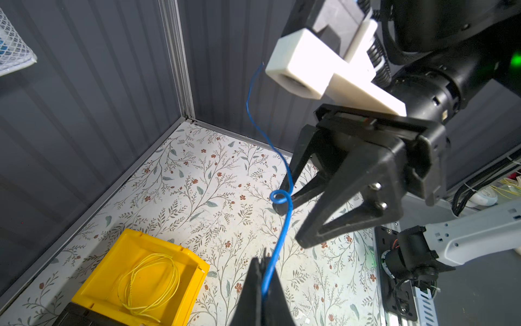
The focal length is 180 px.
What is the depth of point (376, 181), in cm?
11.6
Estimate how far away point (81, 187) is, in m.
0.446
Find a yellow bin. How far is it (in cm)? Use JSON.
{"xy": [96, 294], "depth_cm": 32.4}
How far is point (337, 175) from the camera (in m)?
0.126
